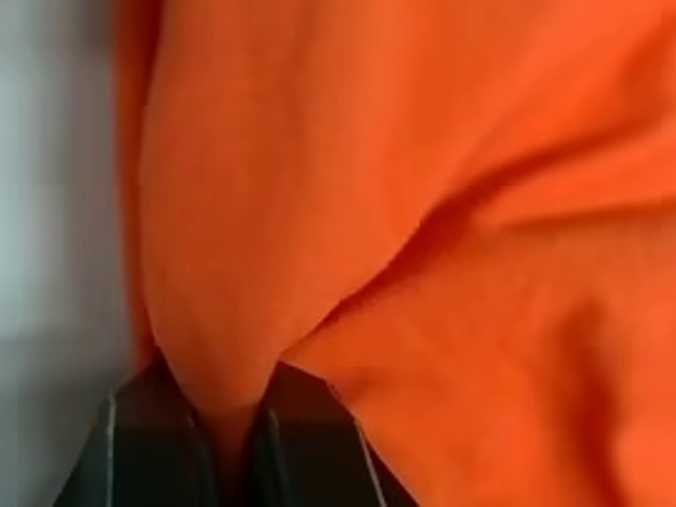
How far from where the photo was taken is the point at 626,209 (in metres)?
0.124

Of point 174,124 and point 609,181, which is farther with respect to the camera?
point 609,181

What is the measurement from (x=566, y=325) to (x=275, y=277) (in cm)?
4.2

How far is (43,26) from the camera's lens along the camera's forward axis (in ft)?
0.310

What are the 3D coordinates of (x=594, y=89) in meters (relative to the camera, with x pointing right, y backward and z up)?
(0.029, -0.122, 0.019)

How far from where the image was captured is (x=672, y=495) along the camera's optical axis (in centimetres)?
11.6

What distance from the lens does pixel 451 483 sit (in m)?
0.104

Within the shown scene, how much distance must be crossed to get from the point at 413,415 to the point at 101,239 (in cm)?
3.6

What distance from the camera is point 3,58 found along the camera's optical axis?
0.301 feet

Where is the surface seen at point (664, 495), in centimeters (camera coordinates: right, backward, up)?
(3.5, -11.5, -2.7)

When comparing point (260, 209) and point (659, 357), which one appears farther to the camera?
point (659, 357)

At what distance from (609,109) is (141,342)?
6.4cm

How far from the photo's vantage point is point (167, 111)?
8.6 centimetres

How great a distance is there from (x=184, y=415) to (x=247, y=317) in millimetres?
12

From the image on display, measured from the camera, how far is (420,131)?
0.100m

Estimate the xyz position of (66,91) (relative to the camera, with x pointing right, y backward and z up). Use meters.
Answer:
(-0.026, -0.094, 0.016)

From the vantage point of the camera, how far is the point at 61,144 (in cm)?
9.3

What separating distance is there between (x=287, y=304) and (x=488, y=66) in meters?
0.037

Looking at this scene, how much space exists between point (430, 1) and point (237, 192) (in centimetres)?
3.1

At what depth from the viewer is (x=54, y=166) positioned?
9.3 cm
